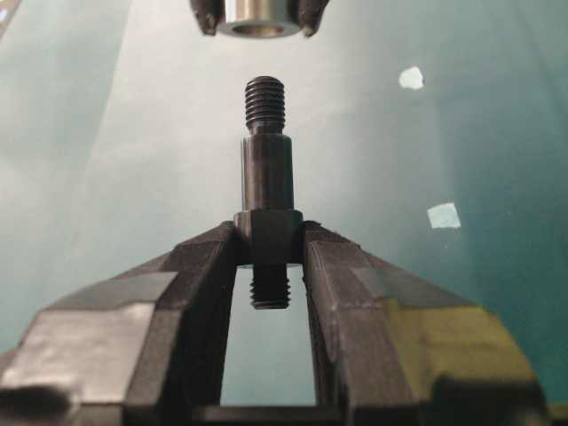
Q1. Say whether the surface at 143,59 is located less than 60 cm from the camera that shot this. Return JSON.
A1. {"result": true}

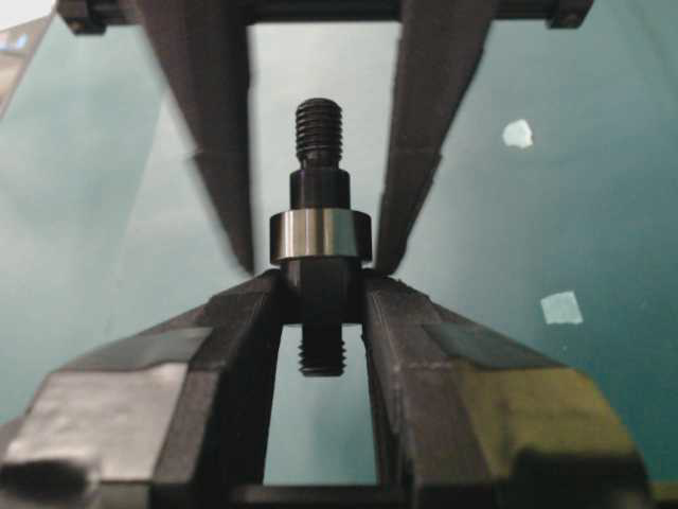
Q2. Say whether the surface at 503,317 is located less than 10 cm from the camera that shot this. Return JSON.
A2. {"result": false}

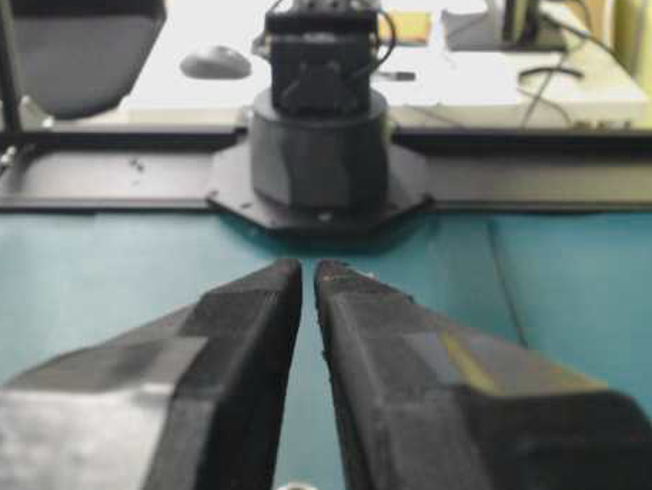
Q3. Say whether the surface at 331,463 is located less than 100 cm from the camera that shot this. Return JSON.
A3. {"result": true}

